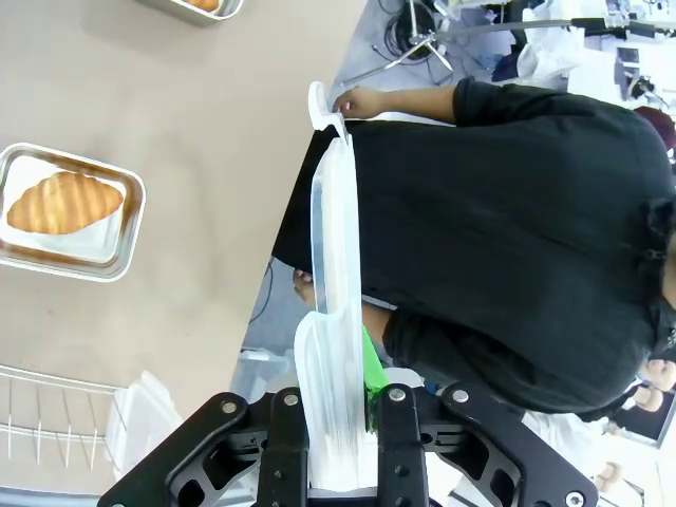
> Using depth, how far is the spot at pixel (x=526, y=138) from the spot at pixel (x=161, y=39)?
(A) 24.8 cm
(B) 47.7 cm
(B) 47.7 cm
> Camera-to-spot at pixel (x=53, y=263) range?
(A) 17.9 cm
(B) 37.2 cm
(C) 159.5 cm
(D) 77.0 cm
(B) 37.2 cm
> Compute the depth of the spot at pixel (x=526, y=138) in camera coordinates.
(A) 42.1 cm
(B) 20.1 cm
(A) 42.1 cm
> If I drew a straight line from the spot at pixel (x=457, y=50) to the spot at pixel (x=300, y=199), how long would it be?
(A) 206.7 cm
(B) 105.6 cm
(A) 206.7 cm
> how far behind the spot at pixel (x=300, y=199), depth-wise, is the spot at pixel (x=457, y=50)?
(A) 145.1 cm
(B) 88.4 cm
(A) 145.1 cm
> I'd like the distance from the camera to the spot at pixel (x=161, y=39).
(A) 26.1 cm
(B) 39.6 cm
(B) 39.6 cm
